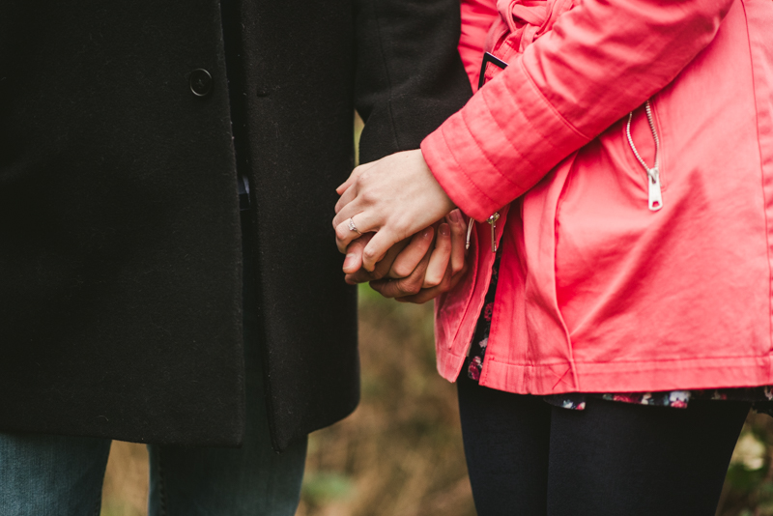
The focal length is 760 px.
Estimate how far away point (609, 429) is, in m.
0.833
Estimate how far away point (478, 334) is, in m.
0.979
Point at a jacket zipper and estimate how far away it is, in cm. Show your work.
Position in the image: (656, 168)
Edge pixels: (646, 101), (657, 210)
Size in the image = sqrt((657 - 646)^2 + (210 - 101)^2) = 110 px
Physical size ≈ 11.5 cm
Distance from the camera = focal length * physical size / size in the image = 760 * 11.5 / 110 = 79.5 cm
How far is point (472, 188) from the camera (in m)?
0.882
